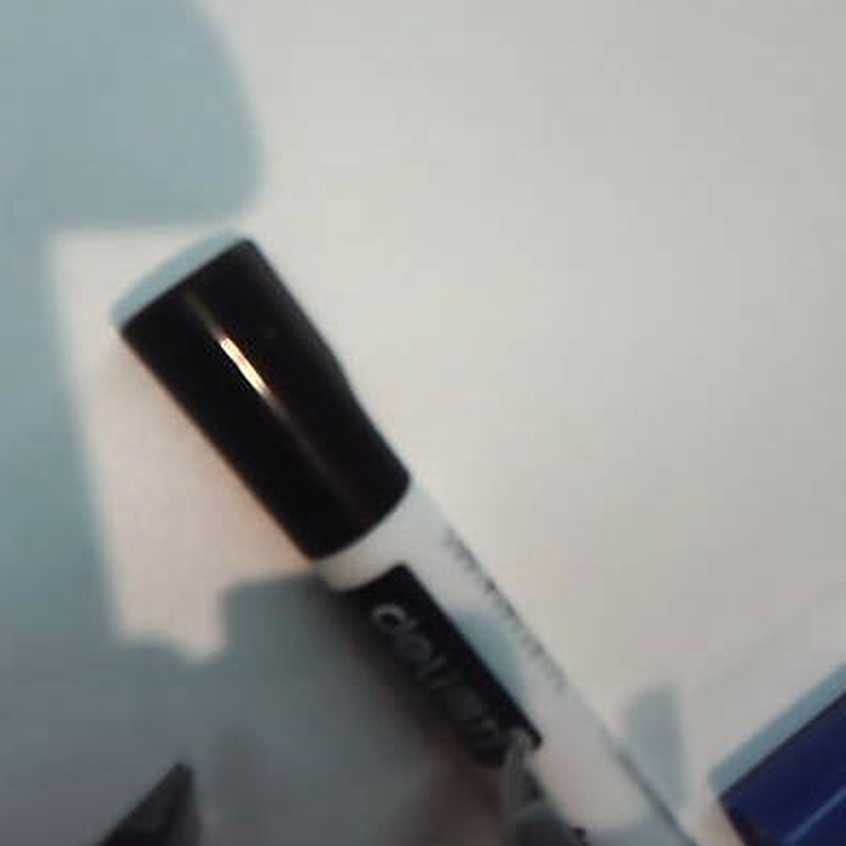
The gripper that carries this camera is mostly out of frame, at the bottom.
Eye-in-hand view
**How far is the blue marker seen at <831, 797> in front of your fingers, counting only the direction they point? Reply in plain English.**
2.4 centimetres in the pointing direction.

**my fingertips and the black cap seen at <228, 341>: how far apart? Reply in plain English.**
The gap is 4.6 centimetres.

**Is the gripper's aim off the blue marker seen at <831, 797> by no more than 3 centimetres? True or false?**
False

